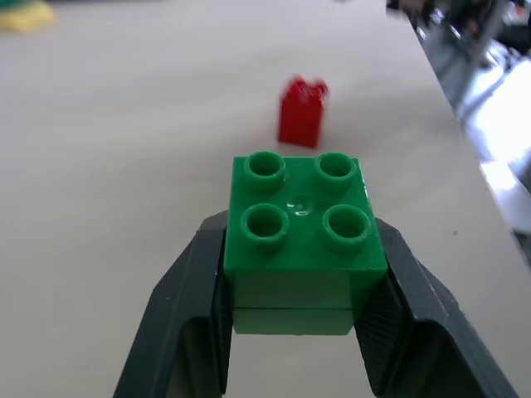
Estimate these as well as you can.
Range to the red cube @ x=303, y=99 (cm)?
23.4 cm.

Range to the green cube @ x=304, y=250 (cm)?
6.8 cm.

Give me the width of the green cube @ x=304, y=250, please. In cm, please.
I'd put it at 3.3 cm.

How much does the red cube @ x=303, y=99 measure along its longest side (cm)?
Looks like 4.5 cm.

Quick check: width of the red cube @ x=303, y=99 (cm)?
Somewhere near 3.1 cm.

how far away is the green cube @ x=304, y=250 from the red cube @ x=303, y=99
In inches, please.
approx 7.4 in

